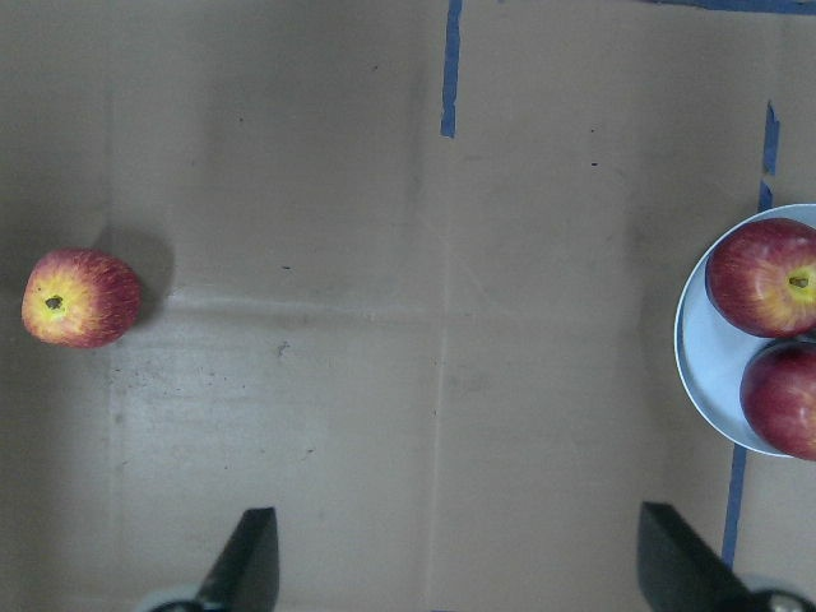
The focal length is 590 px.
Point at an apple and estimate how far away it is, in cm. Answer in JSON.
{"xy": [83, 292], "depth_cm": 39.0}
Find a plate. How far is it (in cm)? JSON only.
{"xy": [712, 351], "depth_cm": 43.4}
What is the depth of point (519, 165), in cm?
43.5
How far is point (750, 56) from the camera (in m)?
0.425
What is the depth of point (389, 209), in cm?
44.0
